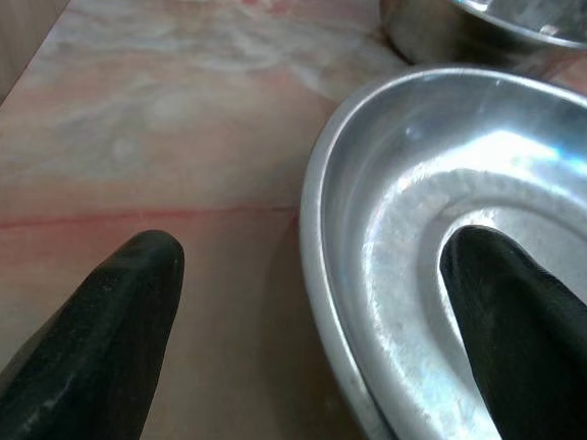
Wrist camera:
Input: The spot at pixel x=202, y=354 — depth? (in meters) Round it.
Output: 0.11
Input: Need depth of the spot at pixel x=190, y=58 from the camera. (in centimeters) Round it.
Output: 20
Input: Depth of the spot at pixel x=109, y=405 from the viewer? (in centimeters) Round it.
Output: 6
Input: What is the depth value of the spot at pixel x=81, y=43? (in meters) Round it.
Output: 0.19
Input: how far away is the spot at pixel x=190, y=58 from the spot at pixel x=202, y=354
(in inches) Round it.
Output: 6
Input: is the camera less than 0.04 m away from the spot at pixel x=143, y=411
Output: No
